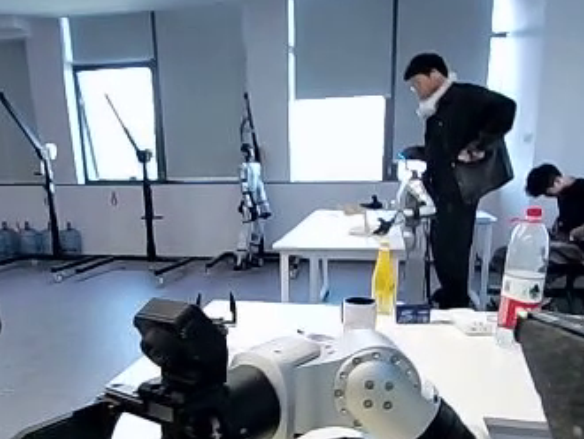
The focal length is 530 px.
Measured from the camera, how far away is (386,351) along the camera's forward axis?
0.33 metres

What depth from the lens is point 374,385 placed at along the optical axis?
1.035 feet

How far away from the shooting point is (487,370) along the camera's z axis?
3.208ft

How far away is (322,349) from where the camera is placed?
1.118 feet

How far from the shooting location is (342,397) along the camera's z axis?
32.1 centimetres

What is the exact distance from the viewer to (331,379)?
0.32 metres

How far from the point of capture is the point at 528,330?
3.53 inches

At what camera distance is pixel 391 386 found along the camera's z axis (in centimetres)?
31.7
